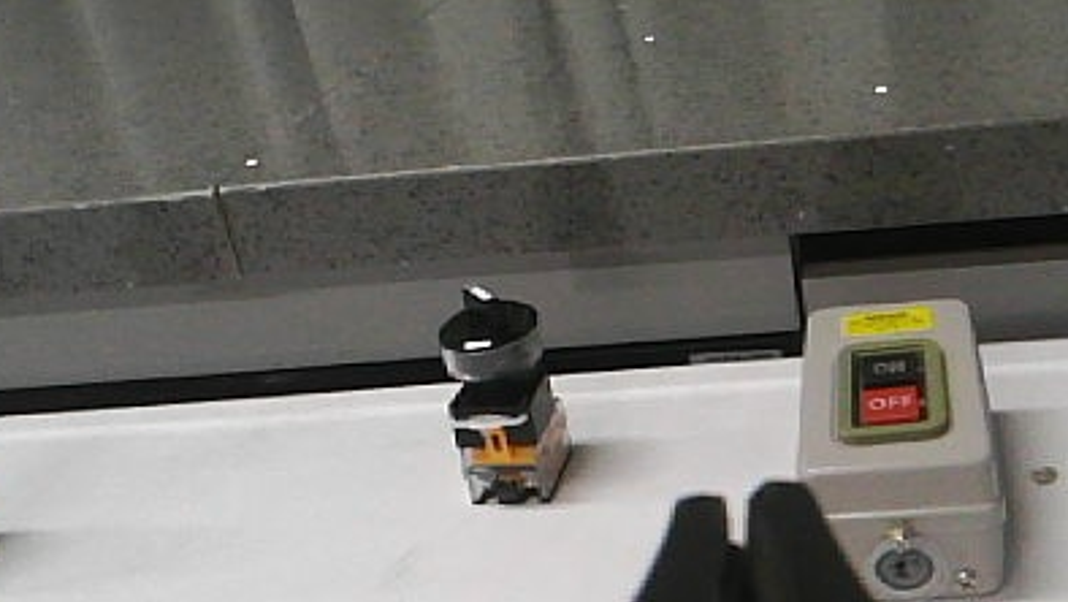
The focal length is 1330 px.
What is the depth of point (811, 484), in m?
0.38
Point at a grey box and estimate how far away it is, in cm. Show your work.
Location: (901, 451)
Opposite edges: (797, 459), (997, 446)
Apparent span = √((997 − 797)² + (459 − 446)²) = 200 px
Real span ≈ 5.7 cm
Distance from the camera = focal length × real span / apparent span = 1330 × 5.7 / 200 = 37.9 cm
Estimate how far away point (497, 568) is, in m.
0.44
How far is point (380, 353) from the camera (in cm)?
56.1
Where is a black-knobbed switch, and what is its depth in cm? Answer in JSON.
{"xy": [497, 399], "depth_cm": 45.1}
